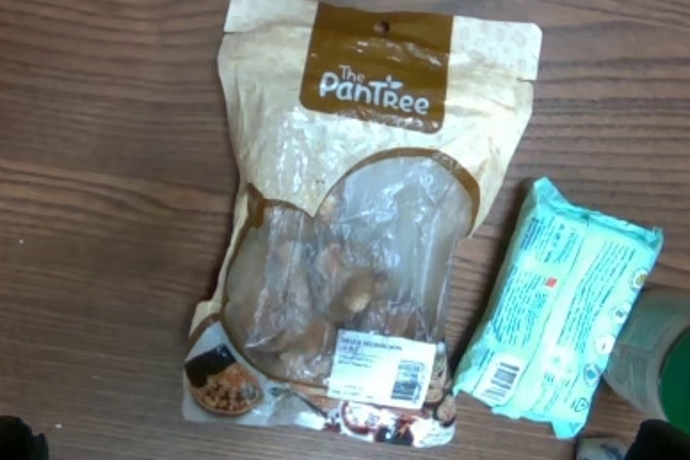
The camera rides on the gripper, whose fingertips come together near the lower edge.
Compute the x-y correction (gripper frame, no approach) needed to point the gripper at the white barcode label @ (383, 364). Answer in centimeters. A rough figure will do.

right by 3 / down by 10

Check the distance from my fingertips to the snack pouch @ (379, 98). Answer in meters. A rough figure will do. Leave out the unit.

0.21

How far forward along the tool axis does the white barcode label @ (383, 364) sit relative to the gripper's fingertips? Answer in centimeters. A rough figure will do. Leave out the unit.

16

